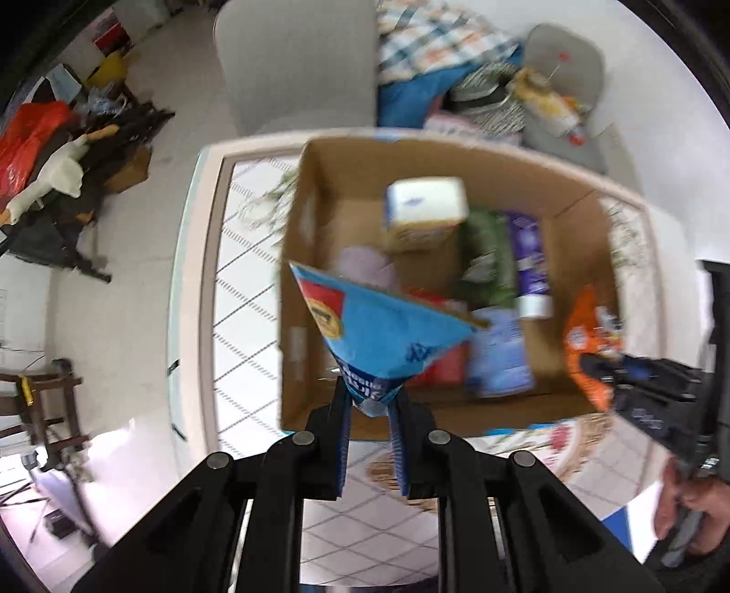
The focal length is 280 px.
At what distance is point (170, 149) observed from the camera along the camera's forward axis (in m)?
1.061

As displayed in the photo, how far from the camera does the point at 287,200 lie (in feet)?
1.033

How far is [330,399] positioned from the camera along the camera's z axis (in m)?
0.282

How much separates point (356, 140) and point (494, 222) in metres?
0.170

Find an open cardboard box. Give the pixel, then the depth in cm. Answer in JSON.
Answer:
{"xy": [315, 192], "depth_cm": 26.3}

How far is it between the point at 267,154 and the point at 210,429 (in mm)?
366

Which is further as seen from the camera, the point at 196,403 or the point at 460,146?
the point at 196,403

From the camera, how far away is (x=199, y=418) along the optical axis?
11.16 inches

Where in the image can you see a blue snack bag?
(383, 337)

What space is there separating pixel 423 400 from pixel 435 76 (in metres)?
0.793

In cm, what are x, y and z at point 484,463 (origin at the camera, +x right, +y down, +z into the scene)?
(3.4, 4.4, 6.7)

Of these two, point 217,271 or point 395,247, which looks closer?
point 395,247

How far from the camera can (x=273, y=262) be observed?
306mm

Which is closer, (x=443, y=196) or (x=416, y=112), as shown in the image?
(x=443, y=196)

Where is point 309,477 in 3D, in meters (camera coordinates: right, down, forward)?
(-0.016, 0.045, 0.065)

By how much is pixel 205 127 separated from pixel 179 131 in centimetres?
19.4

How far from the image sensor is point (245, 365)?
293 mm

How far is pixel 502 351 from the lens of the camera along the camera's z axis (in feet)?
0.837

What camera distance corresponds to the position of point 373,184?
0.281 metres
